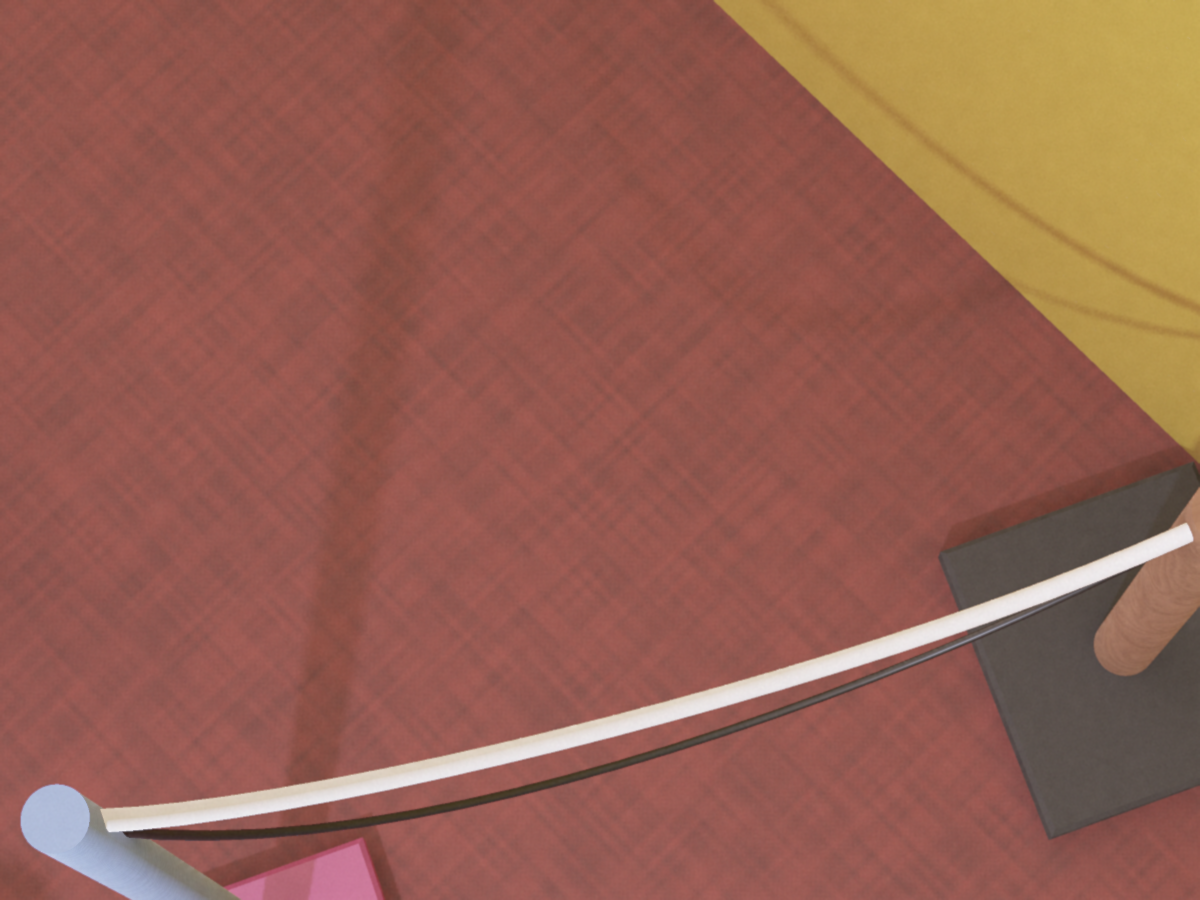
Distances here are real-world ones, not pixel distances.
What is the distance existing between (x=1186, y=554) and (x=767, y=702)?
25.7 centimetres

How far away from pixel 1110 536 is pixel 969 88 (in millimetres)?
198

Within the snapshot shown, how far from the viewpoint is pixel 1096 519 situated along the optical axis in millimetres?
1188

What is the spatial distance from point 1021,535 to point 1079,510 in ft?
0.08

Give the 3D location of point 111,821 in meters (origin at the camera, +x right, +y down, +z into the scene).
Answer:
(-0.124, 0.094, 0.778)

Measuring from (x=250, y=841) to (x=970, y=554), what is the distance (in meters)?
0.30

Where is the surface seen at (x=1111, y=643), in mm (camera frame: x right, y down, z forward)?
(190, 72, 1138)

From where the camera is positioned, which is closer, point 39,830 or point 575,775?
point 39,830

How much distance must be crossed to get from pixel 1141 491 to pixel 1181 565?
0.677ft

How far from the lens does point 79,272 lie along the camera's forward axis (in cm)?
124.0

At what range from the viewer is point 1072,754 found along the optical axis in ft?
3.83

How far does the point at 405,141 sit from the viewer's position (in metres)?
1.25

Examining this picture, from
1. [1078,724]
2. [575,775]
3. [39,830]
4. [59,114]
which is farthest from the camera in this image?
[59,114]

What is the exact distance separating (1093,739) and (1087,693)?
0.70 inches

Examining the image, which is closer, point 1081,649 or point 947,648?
point 947,648

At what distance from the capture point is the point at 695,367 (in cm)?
122.3

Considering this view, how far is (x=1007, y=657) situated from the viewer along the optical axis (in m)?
1.18

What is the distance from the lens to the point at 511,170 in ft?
4.08

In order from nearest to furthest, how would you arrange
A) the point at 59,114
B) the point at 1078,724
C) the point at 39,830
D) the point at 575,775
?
the point at 39,830 → the point at 575,775 → the point at 1078,724 → the point at 59,114

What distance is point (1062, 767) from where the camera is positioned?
1.17m

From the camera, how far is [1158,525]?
46.72 inches

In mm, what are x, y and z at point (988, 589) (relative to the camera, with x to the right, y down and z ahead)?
(150, 54, 1183)
